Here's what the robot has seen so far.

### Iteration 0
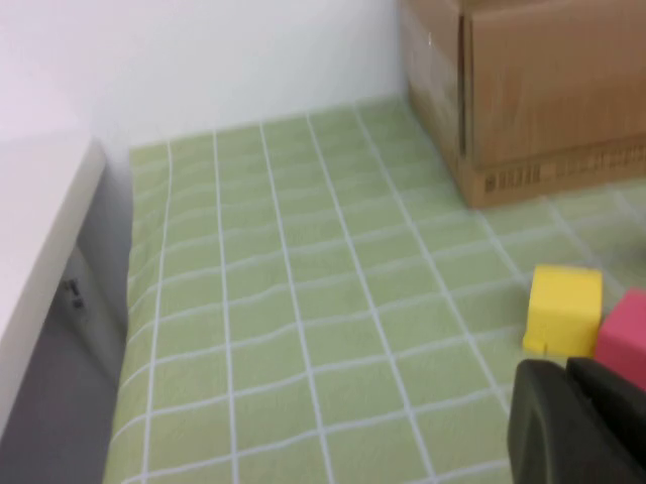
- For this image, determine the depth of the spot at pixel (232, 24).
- 56.6 cm
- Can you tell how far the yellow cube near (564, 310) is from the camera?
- 32.0 cm

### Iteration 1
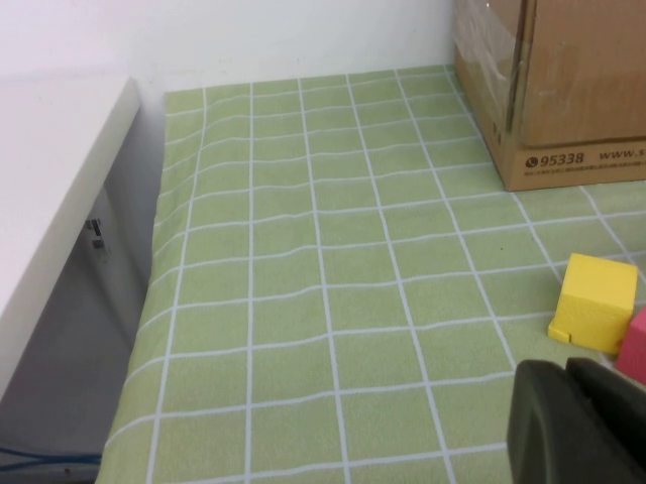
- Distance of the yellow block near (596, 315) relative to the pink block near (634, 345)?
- 2.3 cm
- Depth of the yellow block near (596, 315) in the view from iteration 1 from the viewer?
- 32.1 cm
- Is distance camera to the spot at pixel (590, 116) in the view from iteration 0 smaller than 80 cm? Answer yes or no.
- yes
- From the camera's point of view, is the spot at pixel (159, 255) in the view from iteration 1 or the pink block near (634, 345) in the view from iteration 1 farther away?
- the spot at pixel (159, 255) in the view from iteration 1
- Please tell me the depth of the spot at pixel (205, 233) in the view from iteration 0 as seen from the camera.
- 48.8 cm
